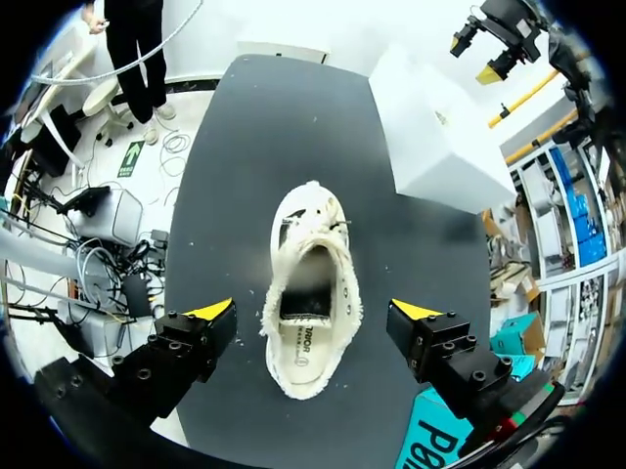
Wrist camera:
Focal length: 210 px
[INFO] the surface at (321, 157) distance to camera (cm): 32.7
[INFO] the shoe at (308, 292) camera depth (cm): 20.1
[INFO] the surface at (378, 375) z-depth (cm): 25.2
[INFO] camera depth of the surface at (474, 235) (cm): 39.9
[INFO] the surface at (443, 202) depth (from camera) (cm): 37.5
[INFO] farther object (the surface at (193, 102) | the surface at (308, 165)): surface at (193, 102)
